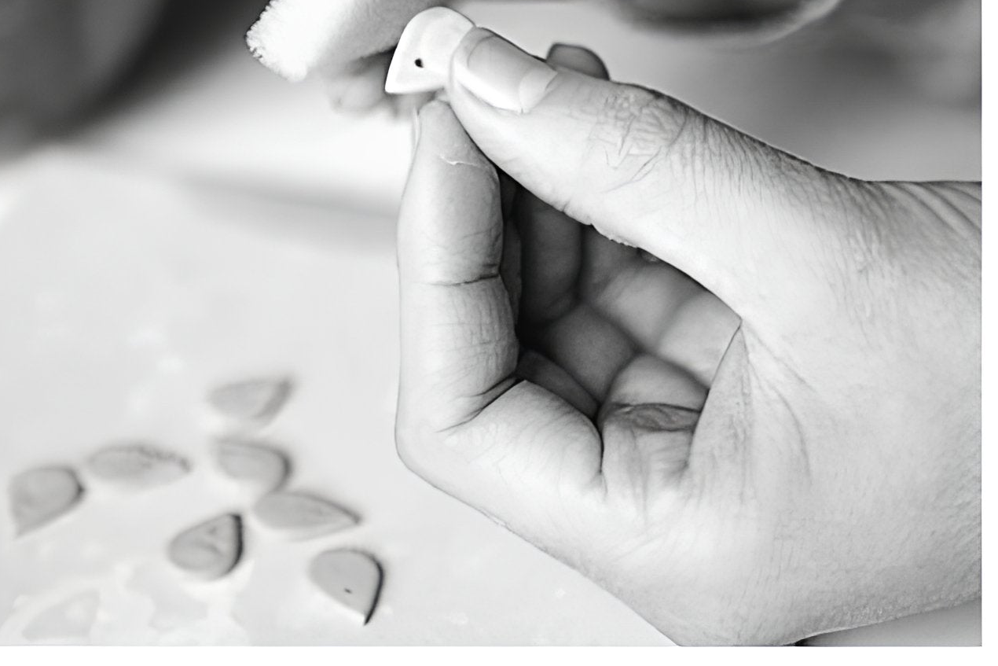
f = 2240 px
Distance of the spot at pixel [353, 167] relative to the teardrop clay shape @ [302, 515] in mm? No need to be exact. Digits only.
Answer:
110
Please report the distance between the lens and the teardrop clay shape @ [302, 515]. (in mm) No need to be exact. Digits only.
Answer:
453
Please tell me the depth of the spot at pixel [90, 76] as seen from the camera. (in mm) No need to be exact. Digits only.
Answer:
528
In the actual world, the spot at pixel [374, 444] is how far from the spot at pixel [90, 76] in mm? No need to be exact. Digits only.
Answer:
119
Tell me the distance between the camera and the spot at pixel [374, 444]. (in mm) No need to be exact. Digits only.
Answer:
470
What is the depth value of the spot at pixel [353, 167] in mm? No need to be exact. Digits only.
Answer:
539
